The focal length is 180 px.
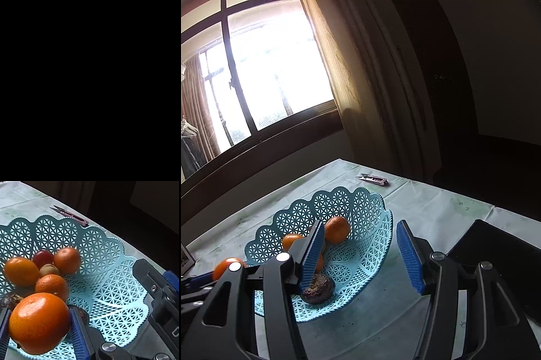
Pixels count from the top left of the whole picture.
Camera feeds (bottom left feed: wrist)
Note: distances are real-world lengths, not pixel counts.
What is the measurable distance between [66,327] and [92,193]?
4.953 feet

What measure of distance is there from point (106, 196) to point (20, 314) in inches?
70.51

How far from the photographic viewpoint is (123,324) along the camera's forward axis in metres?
0.196

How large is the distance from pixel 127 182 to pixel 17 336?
7.246 ft

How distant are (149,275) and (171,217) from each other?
8.119 ft

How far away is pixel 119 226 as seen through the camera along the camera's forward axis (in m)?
1.933

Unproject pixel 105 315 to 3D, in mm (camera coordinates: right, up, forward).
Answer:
(22, -56, 224)

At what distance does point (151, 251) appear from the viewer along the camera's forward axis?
182.5 centimetres

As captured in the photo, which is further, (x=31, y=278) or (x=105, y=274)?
(x=105, y=274)

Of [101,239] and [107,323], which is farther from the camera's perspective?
[101,239]

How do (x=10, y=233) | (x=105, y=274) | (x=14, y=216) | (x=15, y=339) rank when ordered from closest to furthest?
1. (x=15, y=339)
2. (x=10, y=233)
3. (x=105, y=274)
4. (x=14, y=216)

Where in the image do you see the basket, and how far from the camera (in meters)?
(116, 289), 0.249 meters

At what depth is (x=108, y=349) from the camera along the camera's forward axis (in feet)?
0.257

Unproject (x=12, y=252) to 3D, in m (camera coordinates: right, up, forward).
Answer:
(-0.107, 0.025, 0.238)

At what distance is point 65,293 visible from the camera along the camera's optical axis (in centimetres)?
20.7

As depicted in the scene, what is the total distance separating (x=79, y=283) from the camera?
263mm

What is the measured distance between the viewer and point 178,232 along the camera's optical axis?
231.5 cm

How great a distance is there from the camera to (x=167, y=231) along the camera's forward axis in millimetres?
2326
